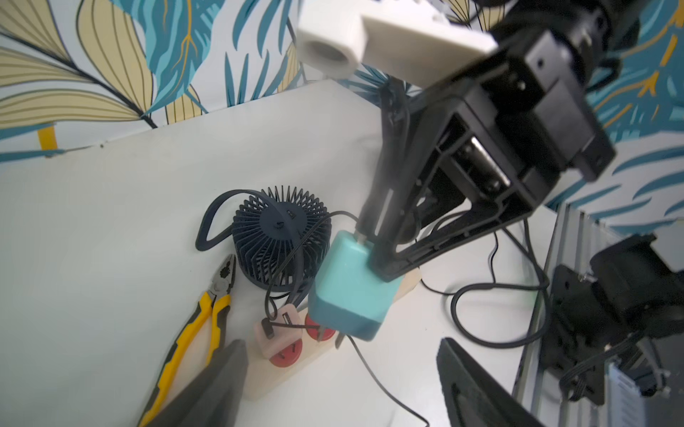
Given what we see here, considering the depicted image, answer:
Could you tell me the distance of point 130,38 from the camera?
0.405 m

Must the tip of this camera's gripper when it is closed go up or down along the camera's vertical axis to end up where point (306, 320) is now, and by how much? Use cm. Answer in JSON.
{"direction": "down", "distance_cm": 6.4}

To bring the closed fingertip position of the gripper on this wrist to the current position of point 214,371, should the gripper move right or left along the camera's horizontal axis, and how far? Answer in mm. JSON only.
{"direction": "left", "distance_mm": 40}

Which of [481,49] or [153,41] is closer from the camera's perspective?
[481,49]

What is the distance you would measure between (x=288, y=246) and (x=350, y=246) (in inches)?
7.21

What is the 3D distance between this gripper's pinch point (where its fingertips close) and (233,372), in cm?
4.0

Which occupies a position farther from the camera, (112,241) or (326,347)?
(112,241)

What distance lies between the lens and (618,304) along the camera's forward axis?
0.273 m

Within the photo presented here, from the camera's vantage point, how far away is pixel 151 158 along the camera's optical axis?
1.395 feet

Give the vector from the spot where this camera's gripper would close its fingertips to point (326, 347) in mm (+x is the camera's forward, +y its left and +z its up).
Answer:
(170, 17, -90)

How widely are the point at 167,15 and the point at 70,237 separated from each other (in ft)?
1.244

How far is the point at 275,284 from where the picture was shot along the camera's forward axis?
0.301 m

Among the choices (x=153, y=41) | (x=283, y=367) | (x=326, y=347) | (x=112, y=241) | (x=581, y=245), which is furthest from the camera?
(x=581, y=245)

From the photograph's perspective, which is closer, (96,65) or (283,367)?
(283,367)

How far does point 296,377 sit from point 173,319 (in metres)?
0.155

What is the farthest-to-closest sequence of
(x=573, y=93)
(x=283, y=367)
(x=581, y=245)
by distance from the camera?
(x=581, y=245) → (x=283, y=367) → (x=573, y=93)

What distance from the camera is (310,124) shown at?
58.9cm

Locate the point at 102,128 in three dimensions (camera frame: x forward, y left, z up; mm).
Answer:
(436, 437, 143)

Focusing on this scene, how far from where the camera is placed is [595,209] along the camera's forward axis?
53.1 cm

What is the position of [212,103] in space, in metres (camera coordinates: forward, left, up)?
(0.566, 0.305, 0.243)

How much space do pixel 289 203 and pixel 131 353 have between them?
0.226 metres

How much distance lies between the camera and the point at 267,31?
1.903 ft

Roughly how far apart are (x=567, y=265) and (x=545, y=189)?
46.7cm

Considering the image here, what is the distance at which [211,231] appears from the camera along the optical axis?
0.356m

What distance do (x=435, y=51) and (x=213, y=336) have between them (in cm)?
30.4

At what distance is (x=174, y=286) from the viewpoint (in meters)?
0.298

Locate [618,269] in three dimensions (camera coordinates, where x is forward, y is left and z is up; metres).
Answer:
(0.280, -0.325, -0.063)
